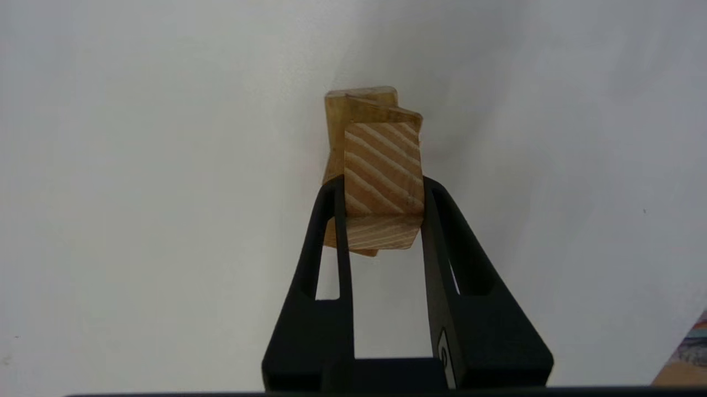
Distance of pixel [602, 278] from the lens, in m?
0.194 meters.
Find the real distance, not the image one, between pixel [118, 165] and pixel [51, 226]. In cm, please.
5.7 centimeters.
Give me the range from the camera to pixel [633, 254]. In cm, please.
18.8 centimeters.
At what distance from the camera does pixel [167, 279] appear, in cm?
20.1 centimeters.
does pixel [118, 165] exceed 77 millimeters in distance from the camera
Yes.
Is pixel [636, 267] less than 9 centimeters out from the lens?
No.
